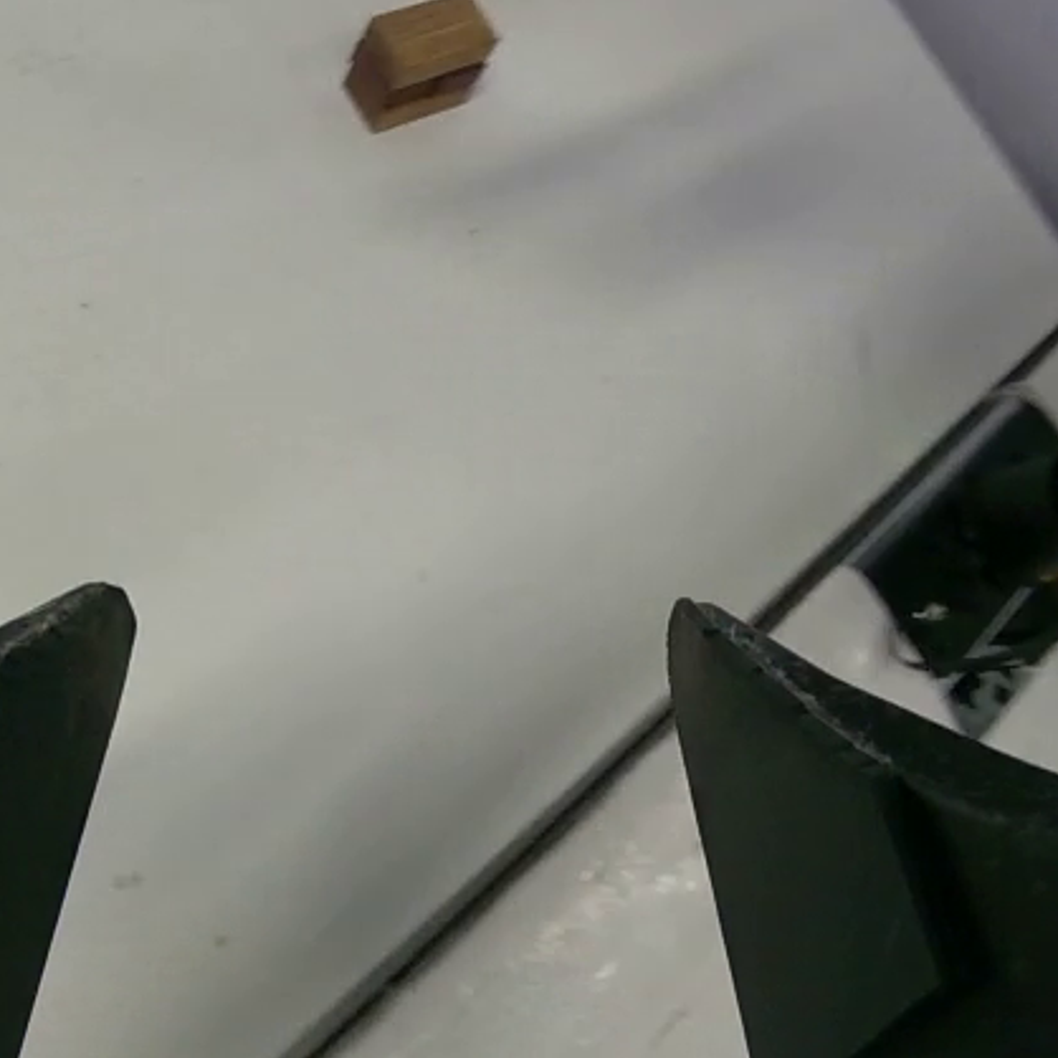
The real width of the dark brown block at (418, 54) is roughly 5.2 centimetres.
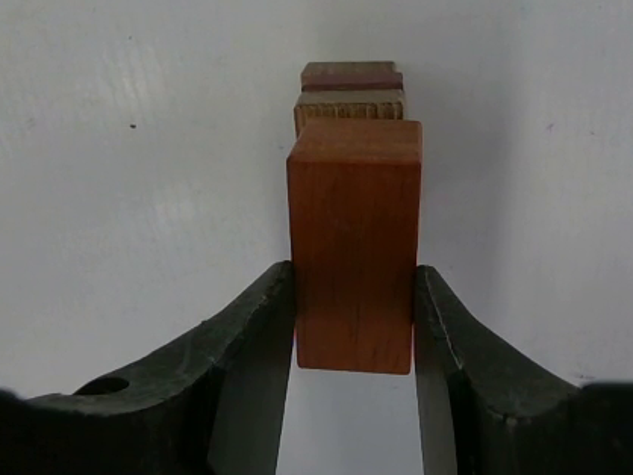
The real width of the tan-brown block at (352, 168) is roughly 3.0 centimetres.
